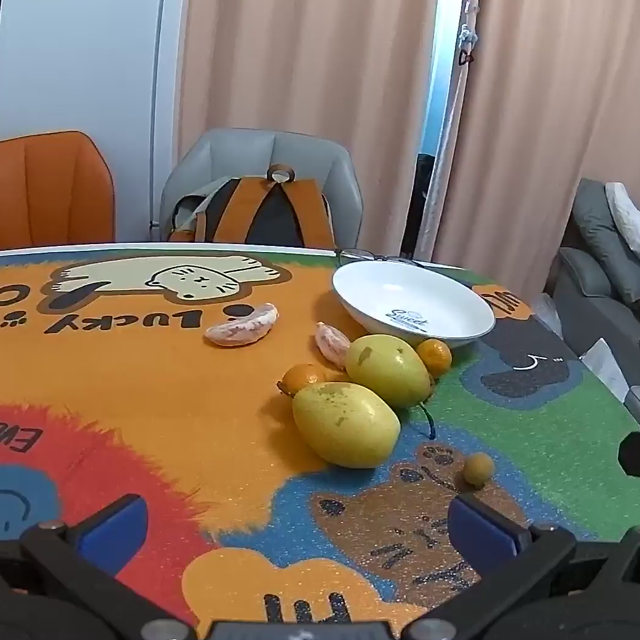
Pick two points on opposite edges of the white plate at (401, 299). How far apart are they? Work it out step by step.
Actual size ≈ 20.1 cm
Edges: (332, 282), (493, 326)
Size in pixels = √((493 − 332)² + (326 − 282)²) = 167 px
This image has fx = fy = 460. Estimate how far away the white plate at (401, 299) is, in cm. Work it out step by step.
Distance from the camera = focal length × actual size ÷ size in pixels = 460 × 20.1 ÷ 167 = 55.4 cm
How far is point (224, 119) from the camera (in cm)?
146.6
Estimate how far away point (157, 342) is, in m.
0.456
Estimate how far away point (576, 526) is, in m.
0.316
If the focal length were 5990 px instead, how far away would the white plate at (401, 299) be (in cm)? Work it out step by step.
Distance from the camera = focal length × actual size ÷ size in pixels = 5990 × 20.1 ÷ 167 = 721.0 cm
